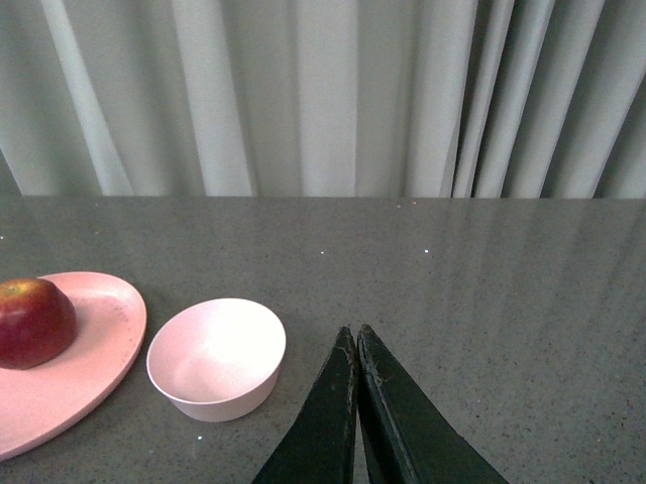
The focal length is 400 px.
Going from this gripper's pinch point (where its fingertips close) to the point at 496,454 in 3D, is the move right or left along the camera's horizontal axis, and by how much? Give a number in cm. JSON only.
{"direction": "right", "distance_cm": 13.1}

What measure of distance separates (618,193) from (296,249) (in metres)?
0.577

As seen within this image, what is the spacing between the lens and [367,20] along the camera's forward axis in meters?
0.560

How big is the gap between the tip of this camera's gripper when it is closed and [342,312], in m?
0.365

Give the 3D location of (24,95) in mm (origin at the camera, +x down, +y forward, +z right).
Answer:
(-246, 646, -485)

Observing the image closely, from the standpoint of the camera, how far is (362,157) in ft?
2.207

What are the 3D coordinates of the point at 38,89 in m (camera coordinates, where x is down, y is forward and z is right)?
(-0.258, 0.651, -0.465)

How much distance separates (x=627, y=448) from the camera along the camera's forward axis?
32.4cm

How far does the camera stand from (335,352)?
87 mm

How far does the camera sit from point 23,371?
1.258 feet

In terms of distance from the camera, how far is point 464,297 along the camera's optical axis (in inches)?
19.01

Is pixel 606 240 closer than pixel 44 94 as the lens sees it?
Yes

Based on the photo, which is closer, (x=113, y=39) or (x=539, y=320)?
(x=539, y=320)

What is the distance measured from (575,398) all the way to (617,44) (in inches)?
19.49

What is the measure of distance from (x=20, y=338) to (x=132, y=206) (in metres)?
0.364

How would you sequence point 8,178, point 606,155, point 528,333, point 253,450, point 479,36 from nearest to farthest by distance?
point 253,450 → point 528,333 → point 479,36 → point 606,155 → point 8,178

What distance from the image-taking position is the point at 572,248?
57.7 cm

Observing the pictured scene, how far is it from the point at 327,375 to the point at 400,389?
0.047ft

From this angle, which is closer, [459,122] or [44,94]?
[459,122]

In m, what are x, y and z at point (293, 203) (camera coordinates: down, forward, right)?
(-0.076, 0.704, -0.053)

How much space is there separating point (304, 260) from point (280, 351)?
19.8 centimetres

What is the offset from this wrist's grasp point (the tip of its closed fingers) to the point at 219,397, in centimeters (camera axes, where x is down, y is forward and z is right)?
(11.4, 26.2, -10.2)

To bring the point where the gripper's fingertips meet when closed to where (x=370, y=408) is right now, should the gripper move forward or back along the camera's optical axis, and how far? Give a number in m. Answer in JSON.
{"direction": "back", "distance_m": 0.019}

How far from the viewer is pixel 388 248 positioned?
1.894 feet

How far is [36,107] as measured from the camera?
2.170 feet

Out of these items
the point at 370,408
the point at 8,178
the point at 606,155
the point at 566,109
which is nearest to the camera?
the point at 370,408

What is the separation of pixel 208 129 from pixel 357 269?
34.3 cm
